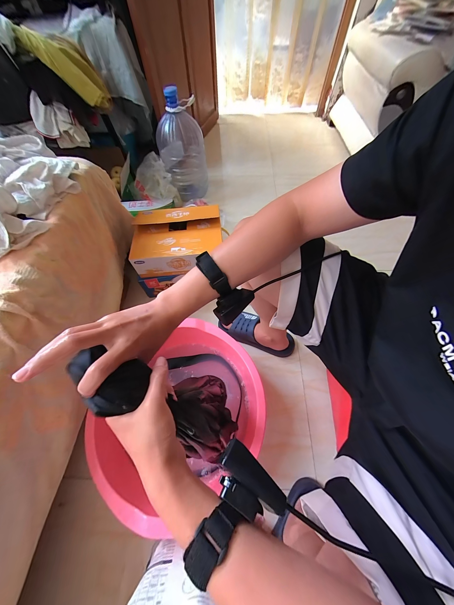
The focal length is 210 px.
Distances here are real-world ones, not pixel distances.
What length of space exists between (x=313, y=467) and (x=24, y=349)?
827 mm

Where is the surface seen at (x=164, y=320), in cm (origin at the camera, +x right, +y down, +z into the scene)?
(-9.2, 2.6, 30.0)

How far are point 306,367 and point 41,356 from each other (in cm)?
77.8

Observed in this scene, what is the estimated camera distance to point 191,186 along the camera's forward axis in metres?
1.26

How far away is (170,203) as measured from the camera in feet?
3.81

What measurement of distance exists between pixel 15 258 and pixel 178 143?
108.2cm

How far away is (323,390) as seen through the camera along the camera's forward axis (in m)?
0.74

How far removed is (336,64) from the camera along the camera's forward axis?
1.64m

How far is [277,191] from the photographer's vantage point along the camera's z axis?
59.09 inches

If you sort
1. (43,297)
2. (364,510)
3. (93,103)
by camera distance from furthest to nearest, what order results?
1. (93,103)
2. (43,297)
3. (364,510)

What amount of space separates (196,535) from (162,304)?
247 millimetres

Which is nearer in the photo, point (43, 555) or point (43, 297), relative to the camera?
point (43, 297)

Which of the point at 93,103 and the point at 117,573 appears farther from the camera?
the point at 93,103

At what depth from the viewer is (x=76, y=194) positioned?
61.2 cm

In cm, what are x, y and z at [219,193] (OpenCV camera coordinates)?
(-5.5, -75.4, 141.6)

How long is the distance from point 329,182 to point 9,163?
76.5cm

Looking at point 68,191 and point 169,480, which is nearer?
point 169,480

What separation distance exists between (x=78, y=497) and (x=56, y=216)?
0.82 meters

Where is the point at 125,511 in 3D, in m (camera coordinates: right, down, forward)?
(-0.228, 0.468, 0.461)

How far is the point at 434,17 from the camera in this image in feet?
3.44

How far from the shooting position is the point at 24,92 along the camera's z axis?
75.3 centimetres

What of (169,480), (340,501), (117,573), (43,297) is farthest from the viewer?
(117,573)

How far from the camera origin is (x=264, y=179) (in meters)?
1.50
